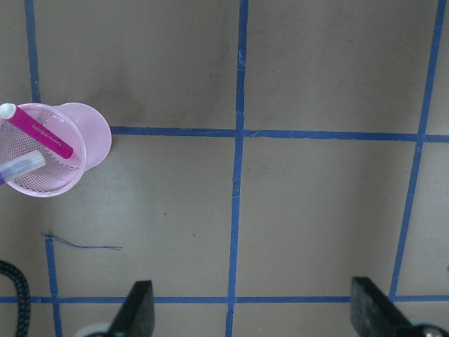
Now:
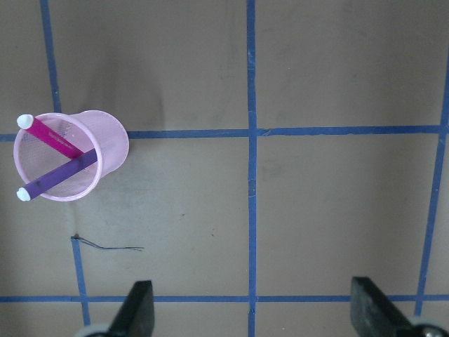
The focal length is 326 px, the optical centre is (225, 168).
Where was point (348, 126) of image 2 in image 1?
[332, 130]
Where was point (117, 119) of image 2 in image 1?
[100, 113]
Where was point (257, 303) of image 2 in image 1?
[235, 304]
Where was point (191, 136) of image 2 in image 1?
[177, 134]
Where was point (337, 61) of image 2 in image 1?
[324, 67]
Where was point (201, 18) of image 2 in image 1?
[193, 15]
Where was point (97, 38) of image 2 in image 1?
[83, 27]
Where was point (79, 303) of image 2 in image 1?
[50, 304]
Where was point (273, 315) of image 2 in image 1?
[251, 316]
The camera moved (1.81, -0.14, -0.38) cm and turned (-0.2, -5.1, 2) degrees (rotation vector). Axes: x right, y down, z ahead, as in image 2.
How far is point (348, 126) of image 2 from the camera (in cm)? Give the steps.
In image 1: (332, 130)
Lens distortion: small
Corrected for the turn = (332, 130) rotated by (0.2, 5.1, -2) degrees = (364, 123)
Parallax in x = 364 - 348 = 16 px
Pixels from centre = 364 - 225 = 139 px
Depth = (focal length × move right - pixels from centre × move ahead) / parallax = (326 × 1.81 - 139 × (-0.38)) / 16 = (590.06 - (-52.82)) / 16 = 642.88 / 16 = 40.2 cm
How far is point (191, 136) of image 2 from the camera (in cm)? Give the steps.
In image 1: (177, 134)
Lens distortion: small
Corrected for the turn = (177, 134) rotated by (0.2, 5.1, -2) degrees = (205, 134)
Parallax in x = 205 - 191 = 14 px
Pixels from centre = 205 - 225 = -20 px
Depth = (focal length × move right - pixels from centre × move ahead) / parallax = (326 × 1.81 - (-20) × (-0.38)) / 14 = (590.06 - 7.6) / 14 = 582.46 / 14 = 41.6 cm
